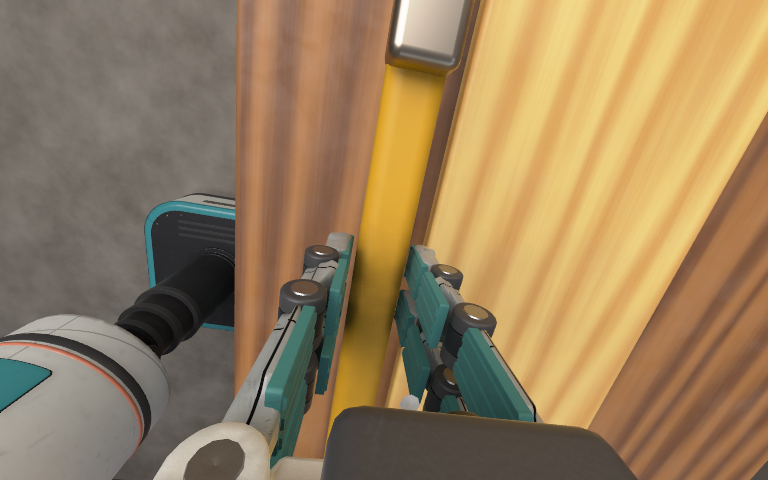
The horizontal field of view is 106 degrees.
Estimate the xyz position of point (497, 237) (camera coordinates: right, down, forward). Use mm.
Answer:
(118, -3, 304)

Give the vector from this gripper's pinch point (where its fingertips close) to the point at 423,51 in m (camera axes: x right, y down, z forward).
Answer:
(0.018, -0.095, -0.044)

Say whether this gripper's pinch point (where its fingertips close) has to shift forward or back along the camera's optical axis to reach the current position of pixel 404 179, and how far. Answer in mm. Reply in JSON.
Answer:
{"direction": "back", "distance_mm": 18}

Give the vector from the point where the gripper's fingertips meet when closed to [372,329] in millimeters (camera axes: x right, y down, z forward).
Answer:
(-2, 19, 7)

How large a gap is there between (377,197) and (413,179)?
0.059ft

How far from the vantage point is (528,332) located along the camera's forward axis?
0.344m

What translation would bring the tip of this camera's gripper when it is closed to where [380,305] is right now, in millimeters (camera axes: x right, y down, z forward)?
(2, 5, 3)

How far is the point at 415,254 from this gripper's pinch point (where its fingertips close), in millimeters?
29

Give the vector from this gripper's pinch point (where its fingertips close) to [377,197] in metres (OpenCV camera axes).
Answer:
(0.001, -0.048, -0.015)

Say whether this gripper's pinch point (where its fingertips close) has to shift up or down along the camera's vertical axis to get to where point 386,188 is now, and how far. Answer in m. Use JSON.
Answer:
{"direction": "up", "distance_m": 0.051}

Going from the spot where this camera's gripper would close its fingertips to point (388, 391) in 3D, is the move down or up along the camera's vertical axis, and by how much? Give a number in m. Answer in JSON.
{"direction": "down", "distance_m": 0.180}

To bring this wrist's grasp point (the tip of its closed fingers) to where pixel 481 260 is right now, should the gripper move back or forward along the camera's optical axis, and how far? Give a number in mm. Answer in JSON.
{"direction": "forward", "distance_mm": 165}

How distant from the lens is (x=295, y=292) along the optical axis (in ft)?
0.295

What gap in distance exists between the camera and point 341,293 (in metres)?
0.101

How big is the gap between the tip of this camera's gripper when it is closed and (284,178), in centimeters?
21.5

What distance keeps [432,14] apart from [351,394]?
7.21 inches

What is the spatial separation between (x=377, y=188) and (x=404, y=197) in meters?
0.013

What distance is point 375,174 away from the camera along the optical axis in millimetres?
130

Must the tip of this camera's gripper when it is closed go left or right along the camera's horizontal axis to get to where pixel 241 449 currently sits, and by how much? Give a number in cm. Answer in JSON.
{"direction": "left", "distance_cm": 1.8}

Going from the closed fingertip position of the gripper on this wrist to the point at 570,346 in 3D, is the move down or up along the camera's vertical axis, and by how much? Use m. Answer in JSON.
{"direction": "down", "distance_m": 0.100}
